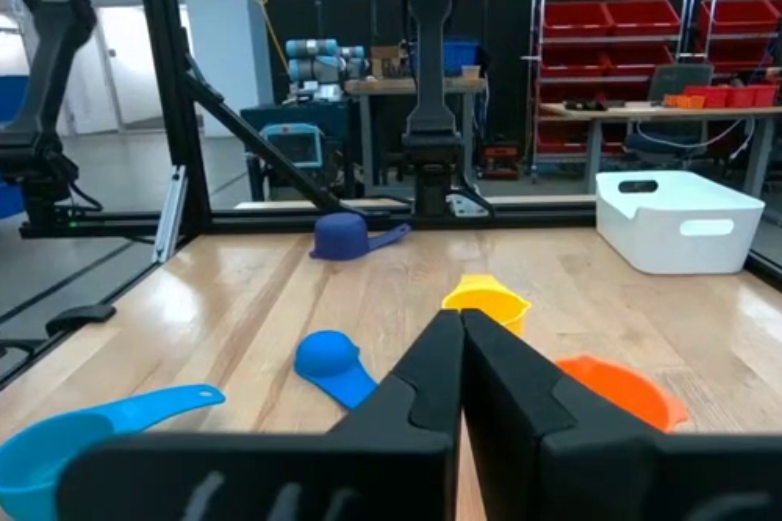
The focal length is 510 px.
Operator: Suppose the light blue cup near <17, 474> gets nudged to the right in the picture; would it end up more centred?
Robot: yes
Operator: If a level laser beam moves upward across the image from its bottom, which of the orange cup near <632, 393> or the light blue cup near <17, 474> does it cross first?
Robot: the light blue cup
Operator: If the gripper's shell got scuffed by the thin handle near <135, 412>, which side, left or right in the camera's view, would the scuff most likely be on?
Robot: left
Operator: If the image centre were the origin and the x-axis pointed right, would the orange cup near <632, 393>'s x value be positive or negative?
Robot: positive
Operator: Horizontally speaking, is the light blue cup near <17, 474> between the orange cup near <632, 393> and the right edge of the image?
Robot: no
